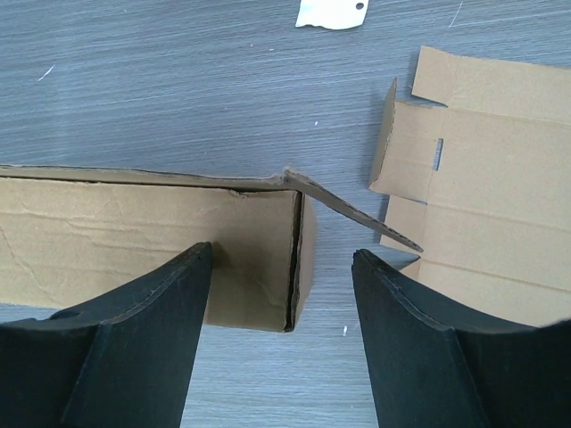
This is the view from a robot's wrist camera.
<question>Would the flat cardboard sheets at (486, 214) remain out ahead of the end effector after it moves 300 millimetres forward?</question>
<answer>no</answer>
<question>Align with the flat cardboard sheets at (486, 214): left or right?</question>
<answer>right</answer>
